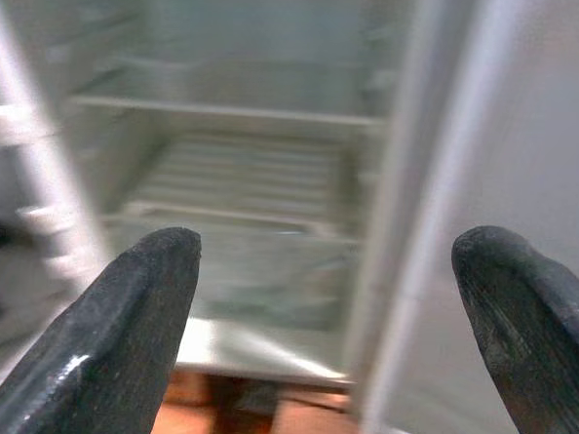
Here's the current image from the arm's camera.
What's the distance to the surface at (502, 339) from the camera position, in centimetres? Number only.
7.9
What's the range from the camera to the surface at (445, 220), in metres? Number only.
0.265
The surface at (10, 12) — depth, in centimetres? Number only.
38.6
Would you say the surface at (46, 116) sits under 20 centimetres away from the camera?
Nope
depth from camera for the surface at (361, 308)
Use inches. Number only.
21.4
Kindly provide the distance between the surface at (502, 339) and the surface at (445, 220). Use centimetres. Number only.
19.7
